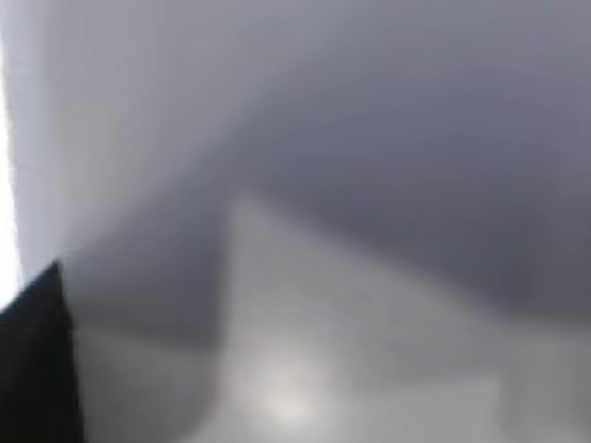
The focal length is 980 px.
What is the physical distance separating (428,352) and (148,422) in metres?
0.029

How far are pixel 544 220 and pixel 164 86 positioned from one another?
0.039 meters

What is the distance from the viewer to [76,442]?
10.4cm

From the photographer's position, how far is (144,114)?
0.315 ft

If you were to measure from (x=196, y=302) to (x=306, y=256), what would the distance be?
0.039 ft

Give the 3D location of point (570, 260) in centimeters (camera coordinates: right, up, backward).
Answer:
(2.7, -0.4, -9.5)

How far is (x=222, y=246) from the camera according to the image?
98mm

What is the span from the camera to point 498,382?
0.098 meters

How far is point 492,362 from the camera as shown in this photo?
97 mm

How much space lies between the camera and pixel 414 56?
0.299 feet

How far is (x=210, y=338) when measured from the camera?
100mm

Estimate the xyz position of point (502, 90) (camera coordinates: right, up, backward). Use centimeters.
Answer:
(2.0, 1.2, -9.1)

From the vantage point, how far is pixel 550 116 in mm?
92

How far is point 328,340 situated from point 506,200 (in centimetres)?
2.2

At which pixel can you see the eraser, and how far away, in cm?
[382, 234], 9.5 cm
